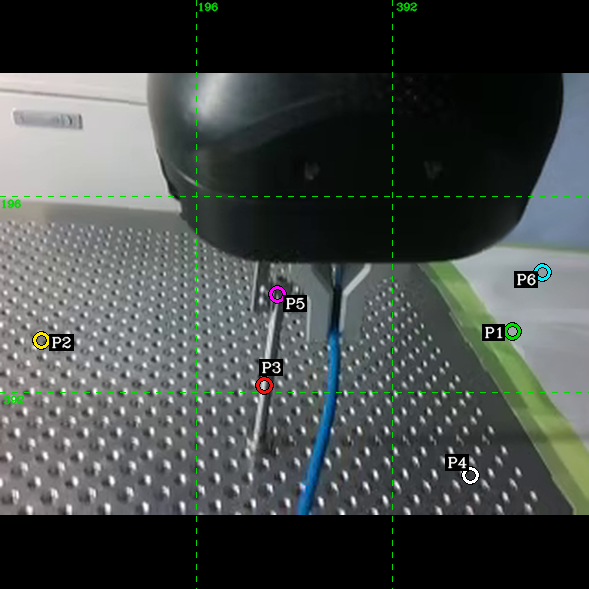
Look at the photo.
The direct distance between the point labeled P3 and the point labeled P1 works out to 12.2 in.
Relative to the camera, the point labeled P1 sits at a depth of 21.4 in.
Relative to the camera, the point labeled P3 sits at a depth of 13.2 in.
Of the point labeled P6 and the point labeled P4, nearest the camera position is the point labeled P4.
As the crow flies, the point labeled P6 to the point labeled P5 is 19.6 in.
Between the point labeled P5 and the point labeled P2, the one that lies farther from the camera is the point labeled P2.
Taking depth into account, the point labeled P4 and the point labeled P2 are 12.8 in apart.
